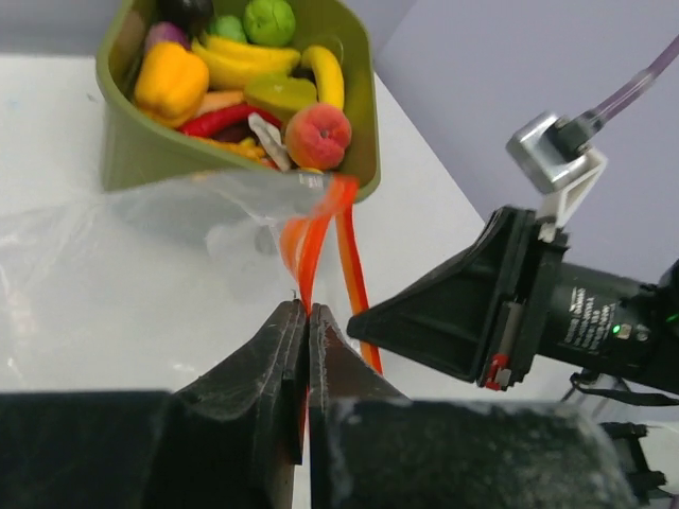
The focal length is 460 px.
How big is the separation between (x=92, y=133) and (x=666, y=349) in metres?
0.564

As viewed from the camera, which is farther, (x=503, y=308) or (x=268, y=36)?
(x=268, y=36)

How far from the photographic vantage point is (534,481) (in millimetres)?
30

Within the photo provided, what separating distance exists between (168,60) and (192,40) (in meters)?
0.129

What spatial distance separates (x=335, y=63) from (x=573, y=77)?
37.5cm

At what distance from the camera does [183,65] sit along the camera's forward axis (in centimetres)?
48.4

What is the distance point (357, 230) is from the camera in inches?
26.21

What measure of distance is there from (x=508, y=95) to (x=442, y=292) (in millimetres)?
638

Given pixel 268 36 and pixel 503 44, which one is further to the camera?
pixel 503 44

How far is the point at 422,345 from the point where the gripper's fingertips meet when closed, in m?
0.141

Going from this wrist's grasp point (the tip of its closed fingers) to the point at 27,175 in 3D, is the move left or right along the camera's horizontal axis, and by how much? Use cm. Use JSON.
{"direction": "left", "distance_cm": 30.8}

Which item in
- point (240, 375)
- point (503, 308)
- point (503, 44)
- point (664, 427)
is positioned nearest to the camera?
point (240, 375)

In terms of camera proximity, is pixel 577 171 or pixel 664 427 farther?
pixel 664 427

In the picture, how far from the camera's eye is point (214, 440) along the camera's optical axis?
0.145 feet

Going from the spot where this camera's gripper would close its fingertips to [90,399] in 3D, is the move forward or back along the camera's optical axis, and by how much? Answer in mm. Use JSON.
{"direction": "back", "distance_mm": 116}

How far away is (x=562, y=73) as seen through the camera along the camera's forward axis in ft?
2.379

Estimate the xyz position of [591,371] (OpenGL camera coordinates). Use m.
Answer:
(0.139, -0.065, -0.257)

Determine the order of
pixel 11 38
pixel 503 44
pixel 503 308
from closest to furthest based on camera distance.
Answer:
pixel 503 308, pixel 11 38, pixel 503 44

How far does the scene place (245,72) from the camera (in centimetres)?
58.9

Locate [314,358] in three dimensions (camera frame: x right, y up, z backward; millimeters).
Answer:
(-5, -22, -97)

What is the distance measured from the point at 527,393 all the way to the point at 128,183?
1.974 feet

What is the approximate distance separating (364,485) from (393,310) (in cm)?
24.8

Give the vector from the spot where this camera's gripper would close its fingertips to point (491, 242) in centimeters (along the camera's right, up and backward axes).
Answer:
(9.2, 2.5, -10.3)

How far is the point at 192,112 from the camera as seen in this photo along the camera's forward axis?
0.507 m

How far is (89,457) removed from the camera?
30 mm

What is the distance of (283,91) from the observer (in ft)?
1.889

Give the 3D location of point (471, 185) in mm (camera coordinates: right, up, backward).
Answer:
(246, 130, -872)
